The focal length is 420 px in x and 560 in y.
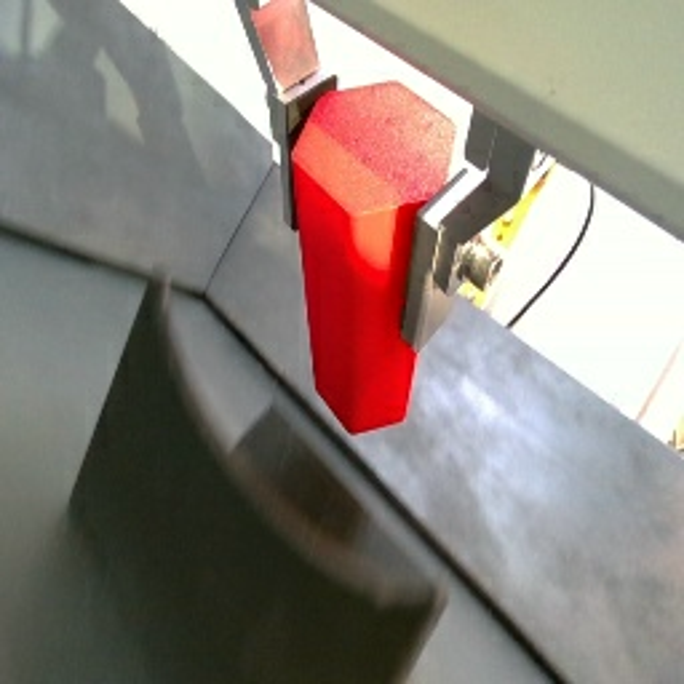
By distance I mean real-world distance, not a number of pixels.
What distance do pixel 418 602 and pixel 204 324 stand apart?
0.347 m

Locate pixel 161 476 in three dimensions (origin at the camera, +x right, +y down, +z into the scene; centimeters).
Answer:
(-5.6, 3.2, 13.5)

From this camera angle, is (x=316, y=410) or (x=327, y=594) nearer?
(x=327, y=594)

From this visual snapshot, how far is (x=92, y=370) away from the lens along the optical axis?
232mm

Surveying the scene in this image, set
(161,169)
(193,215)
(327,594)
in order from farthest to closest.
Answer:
(193,215)
(161,169)
(327,594)

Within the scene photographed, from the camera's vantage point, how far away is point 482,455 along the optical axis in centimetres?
34.7

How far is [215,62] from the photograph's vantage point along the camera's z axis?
2.606ft

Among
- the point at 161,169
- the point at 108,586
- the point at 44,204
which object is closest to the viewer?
the point at 108,586

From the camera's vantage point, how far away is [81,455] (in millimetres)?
179

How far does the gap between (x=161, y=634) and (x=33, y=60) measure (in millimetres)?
344

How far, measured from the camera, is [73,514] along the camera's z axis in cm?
15.4

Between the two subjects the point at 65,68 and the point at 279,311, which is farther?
the point at 279,311

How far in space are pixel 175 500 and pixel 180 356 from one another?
0.116 feet

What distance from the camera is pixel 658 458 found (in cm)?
35.1

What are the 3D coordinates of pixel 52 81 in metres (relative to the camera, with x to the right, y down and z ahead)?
(-0.221, -0.155, 0.325)

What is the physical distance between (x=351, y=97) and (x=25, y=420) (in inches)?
6.49

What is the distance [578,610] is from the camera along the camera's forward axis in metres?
0.286

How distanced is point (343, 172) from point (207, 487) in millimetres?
80

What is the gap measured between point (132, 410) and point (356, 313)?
0.083m

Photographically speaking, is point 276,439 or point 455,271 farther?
point 276,439

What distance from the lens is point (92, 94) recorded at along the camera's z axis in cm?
35.3

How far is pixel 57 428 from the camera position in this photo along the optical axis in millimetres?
182

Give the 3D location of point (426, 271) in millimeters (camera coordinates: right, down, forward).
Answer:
(25, -15, 113)
